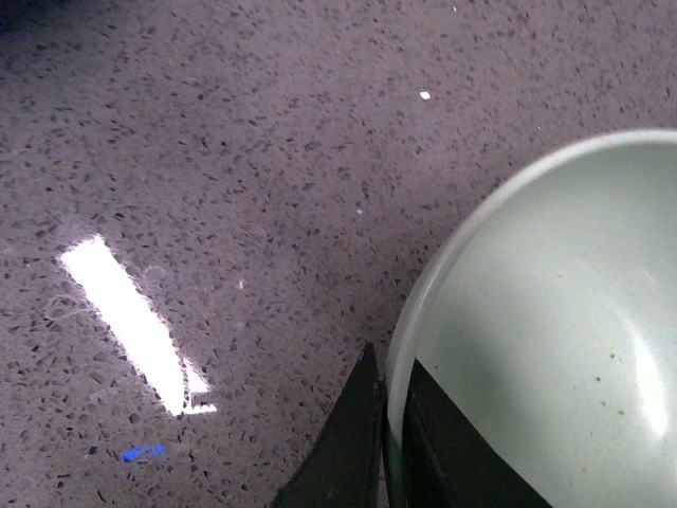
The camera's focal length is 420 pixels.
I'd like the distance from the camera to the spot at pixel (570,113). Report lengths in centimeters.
16.8 centimeters

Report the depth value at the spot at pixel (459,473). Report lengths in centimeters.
6.2 centimeters

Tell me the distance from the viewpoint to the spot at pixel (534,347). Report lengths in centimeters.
12.8 centimeters

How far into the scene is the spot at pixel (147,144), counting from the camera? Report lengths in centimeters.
13.3 centimeters

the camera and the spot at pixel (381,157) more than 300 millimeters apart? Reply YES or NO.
NO

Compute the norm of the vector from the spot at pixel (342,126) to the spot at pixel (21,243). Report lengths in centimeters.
10.6 centimeters

